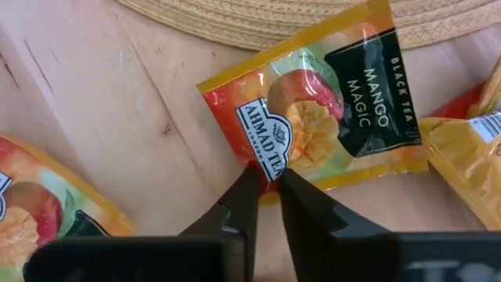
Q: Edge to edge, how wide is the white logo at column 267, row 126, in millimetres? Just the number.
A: 16
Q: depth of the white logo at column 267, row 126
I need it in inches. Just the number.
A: 3.8
